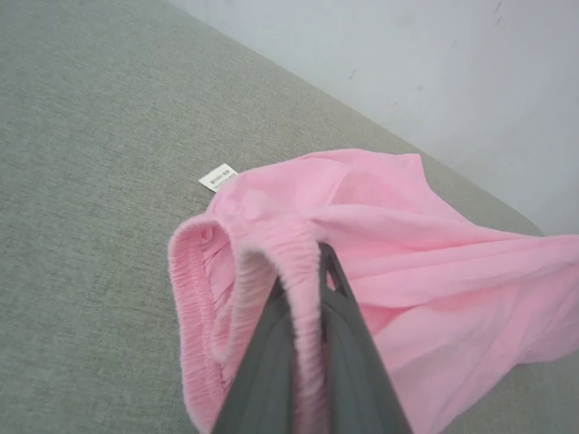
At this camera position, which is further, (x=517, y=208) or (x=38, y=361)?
(x=517, y=208)

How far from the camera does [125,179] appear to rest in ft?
0.600

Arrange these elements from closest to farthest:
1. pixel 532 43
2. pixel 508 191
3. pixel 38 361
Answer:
1. pixel 38 361
2. pixel 532 43
3. pixel 508 191

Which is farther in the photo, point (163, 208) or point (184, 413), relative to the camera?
point (163, 208)

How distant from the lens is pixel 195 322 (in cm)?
15.7

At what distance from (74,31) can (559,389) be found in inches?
22.05

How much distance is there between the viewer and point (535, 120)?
1.823ft

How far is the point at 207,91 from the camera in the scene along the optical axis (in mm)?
262

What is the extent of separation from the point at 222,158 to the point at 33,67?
0.130m

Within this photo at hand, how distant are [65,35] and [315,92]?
0.251m

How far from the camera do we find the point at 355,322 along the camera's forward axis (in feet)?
0.226

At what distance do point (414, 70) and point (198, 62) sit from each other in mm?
404

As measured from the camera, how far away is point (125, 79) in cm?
22.6

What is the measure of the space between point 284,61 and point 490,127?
44.4 cm

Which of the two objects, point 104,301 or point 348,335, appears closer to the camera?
point 348,335

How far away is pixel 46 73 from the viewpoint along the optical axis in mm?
200

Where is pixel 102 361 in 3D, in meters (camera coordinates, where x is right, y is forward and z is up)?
(-0.084, 0.142, -0.065)

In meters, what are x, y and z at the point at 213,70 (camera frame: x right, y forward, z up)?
(-0.072, 0.288, 0.139)

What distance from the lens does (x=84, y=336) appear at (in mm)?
142

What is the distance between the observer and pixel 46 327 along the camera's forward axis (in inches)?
5.45

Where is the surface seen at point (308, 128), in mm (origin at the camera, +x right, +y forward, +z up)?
(19, 305, 90)

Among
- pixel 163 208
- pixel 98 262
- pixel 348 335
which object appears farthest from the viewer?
pixel 163 208

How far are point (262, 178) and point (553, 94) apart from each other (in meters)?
0.639
